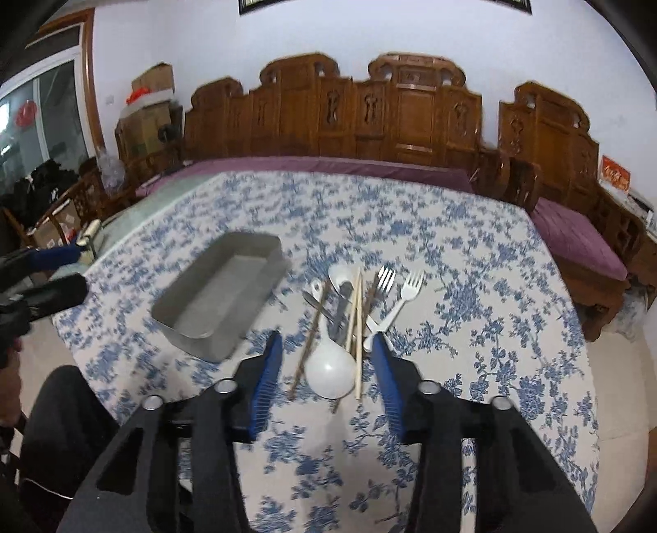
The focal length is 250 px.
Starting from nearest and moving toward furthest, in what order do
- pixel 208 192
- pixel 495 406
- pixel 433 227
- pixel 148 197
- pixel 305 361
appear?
pixel 495 406 < pixel 305 361 < pixel 433 227 < pixel 208 192 < pixel 148 197

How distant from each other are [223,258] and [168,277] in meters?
0.121

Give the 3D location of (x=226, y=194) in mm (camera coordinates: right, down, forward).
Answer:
(-302, -246, 690)

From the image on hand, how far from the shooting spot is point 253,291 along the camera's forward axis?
0.318 meters

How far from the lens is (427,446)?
0.173 ft

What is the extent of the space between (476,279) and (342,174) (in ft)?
2.870

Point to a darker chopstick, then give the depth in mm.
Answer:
[310,340], 300 mm

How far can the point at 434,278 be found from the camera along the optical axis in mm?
372

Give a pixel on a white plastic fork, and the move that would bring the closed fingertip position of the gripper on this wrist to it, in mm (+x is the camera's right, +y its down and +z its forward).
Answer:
(400, 304), offset (100, 1, 206)

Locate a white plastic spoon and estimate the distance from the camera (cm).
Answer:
[331, 371], 24.7 cm

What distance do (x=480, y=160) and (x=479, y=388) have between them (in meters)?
1.109

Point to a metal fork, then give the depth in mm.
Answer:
[384, 283], 370 mm

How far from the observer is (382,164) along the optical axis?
1.161 meters

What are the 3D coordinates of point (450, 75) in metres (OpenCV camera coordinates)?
(0.637, -1.043, 0.875)

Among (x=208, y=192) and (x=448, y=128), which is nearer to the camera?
(x=208, y=192)

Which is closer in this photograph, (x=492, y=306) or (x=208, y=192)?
(x=492, y=306)

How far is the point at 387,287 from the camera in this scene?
363 mm

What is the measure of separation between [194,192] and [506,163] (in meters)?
1.028

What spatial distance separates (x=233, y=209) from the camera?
60.4 cm

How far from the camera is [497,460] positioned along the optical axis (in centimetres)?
4.4

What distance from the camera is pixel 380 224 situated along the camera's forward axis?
0.499 m
